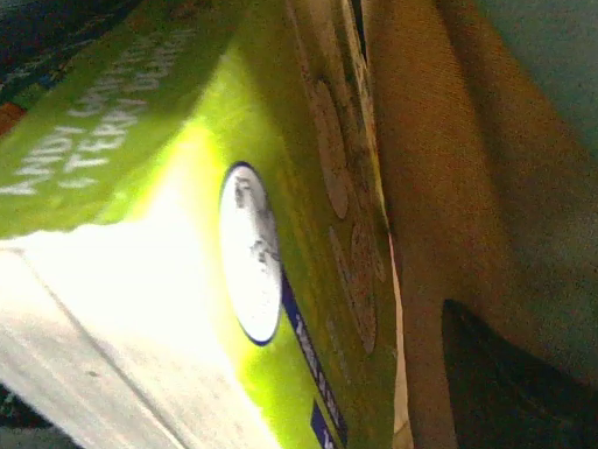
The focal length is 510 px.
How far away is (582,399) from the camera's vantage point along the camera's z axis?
70mm

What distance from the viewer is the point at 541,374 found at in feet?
0.27

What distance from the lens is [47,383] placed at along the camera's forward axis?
61 mm

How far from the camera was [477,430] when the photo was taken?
95 mm

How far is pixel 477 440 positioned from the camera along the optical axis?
9.5 centimetres

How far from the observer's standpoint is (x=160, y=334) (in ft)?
0.18

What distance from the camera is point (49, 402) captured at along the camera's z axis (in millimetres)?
62

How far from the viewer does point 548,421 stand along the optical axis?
58 millimetres

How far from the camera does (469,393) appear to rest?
0.339ft
